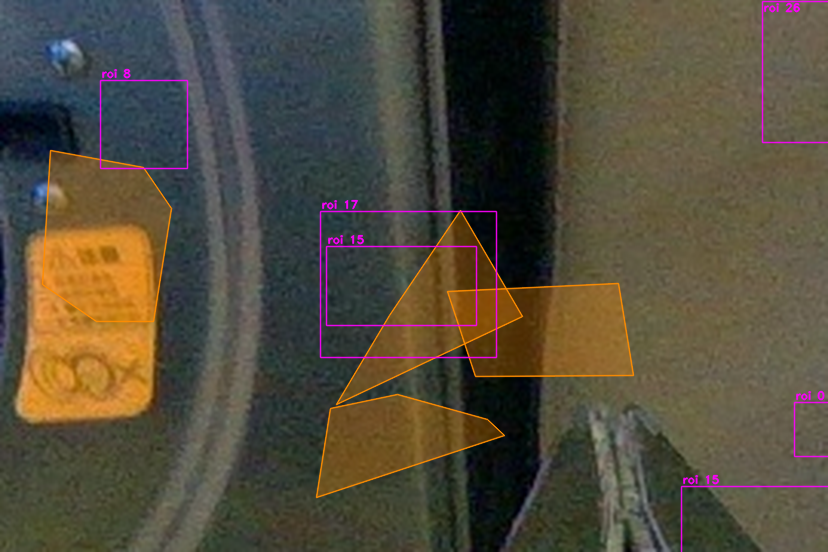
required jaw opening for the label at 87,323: 0.03 meters
